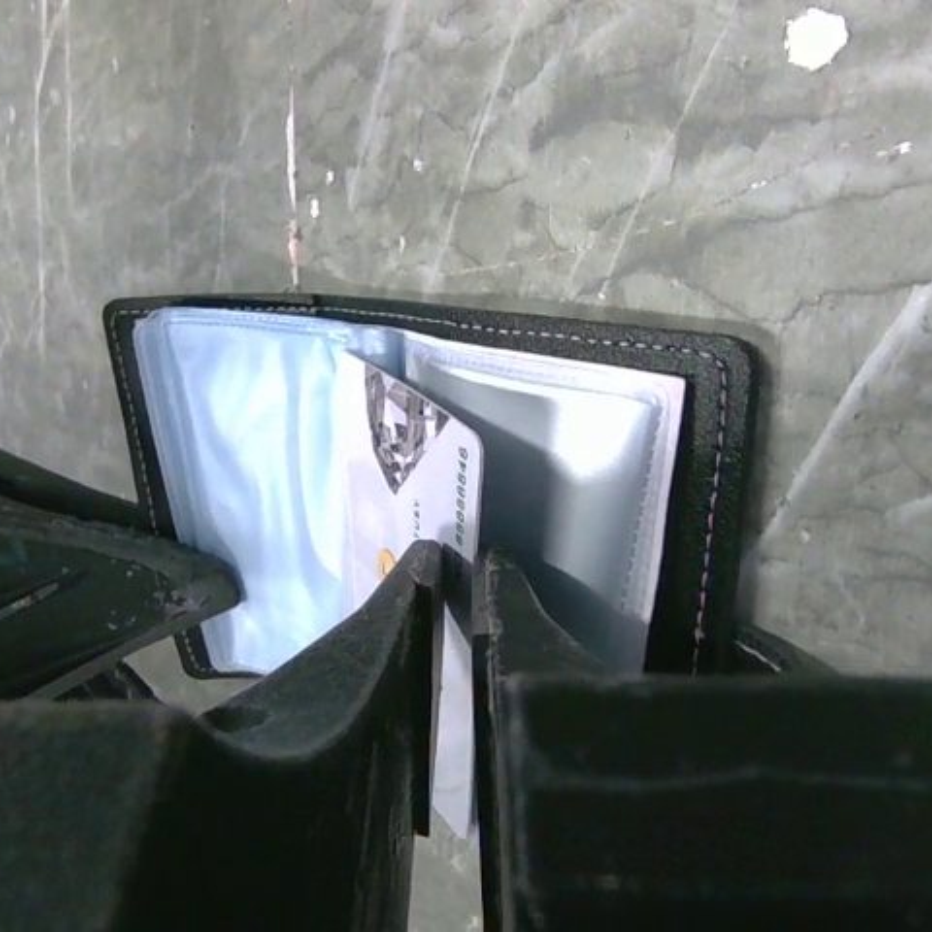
With a tolerance of 27 mm, is the gripper pointed at the card holder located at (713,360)? no
